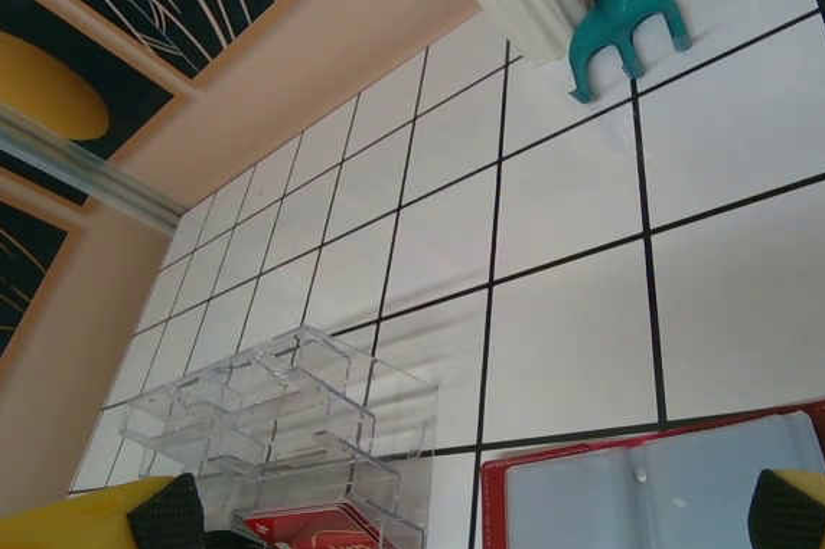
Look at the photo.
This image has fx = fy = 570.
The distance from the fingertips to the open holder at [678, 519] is 15.5 cm.
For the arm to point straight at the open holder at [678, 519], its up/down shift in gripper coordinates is 10.0 cm down.
